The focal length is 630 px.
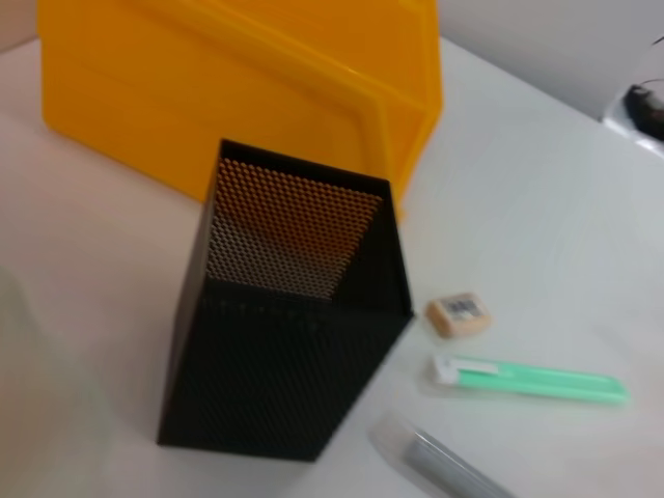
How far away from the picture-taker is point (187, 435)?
0.858ft

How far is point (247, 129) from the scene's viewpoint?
0.32m

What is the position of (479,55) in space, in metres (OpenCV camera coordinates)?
(0.161, -0.204, 0.661)

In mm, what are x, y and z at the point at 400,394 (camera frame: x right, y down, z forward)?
(39, 74, 325)

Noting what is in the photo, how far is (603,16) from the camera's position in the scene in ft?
2.01

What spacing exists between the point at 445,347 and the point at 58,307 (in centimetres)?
20.3

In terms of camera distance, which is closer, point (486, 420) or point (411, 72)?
point (486, 420)

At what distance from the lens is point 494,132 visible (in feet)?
1.78

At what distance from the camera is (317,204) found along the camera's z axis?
0.27 metres

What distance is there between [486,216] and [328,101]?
205 millimetres

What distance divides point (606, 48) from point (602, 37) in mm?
12

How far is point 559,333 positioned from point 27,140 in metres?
0.34

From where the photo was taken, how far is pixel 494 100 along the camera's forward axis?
585 millimetres

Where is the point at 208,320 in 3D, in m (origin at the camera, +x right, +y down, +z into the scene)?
(-0.039, 0.023, 0.209)

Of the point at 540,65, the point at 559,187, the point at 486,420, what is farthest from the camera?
the point at 540,65

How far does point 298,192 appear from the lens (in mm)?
261

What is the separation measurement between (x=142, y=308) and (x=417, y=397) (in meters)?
0.15

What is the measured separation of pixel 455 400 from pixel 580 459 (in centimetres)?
7.2

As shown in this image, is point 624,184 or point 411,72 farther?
point 624,184

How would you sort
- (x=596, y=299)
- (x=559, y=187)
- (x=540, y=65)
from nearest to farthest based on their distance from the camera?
(x=596, y=299) < (x=559, y=187) < (x=540, y=65)

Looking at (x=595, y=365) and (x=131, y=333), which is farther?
(x=595, y=365)

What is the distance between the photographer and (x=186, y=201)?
1.209ft

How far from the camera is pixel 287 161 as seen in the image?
0.818 feet
